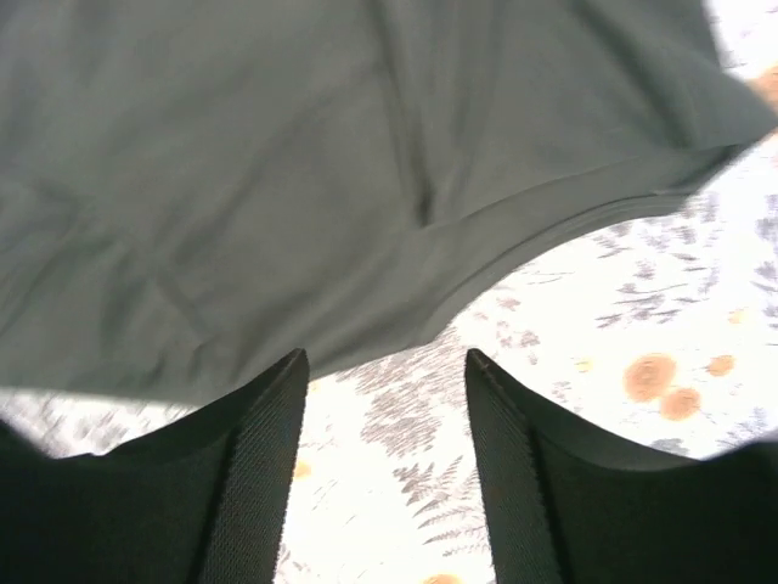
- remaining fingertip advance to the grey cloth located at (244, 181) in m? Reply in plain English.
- Looks like 0.121 m.
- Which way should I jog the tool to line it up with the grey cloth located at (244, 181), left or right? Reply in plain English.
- My answer: left.
